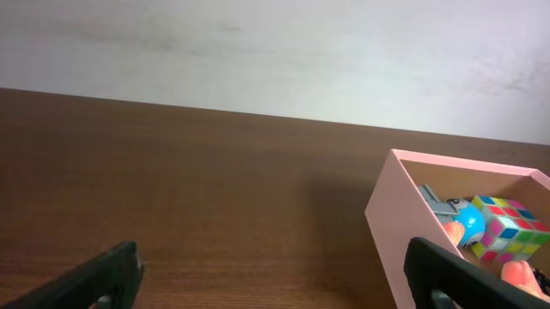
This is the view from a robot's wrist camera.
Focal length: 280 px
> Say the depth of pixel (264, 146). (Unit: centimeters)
Around 51.4cm
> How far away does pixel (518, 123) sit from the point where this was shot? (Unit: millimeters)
Around 698mm
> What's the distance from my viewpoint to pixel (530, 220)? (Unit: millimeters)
Around 326mm
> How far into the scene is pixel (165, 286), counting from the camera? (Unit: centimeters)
Around 25.8cm
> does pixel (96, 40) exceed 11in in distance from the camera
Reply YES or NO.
YES
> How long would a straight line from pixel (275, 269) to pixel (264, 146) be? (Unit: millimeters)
Around 262mm
